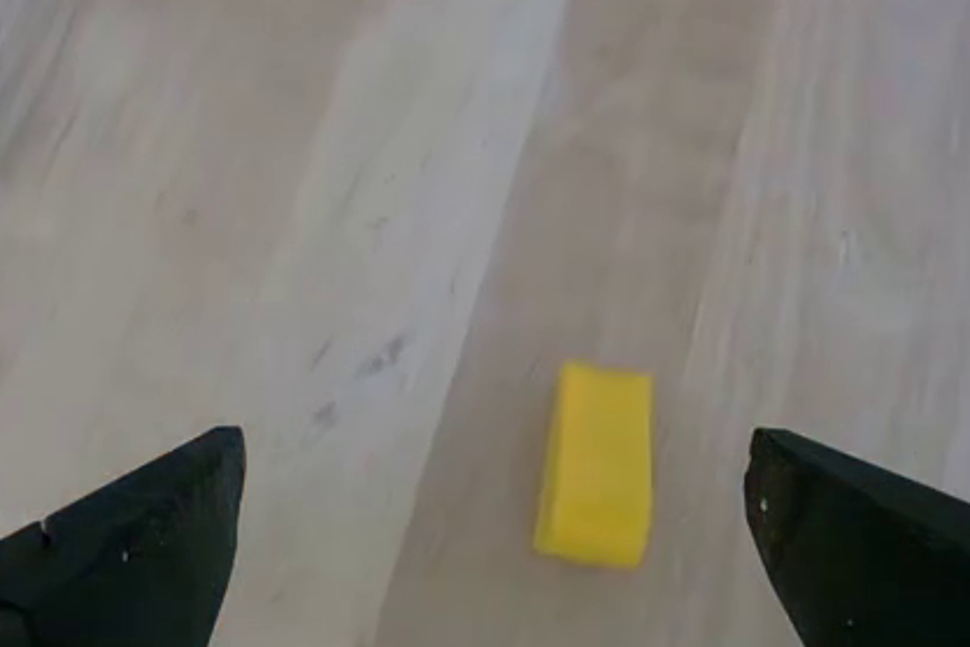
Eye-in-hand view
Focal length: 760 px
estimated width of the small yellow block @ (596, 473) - 1.9 cm
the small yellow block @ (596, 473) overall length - 3.6 cm
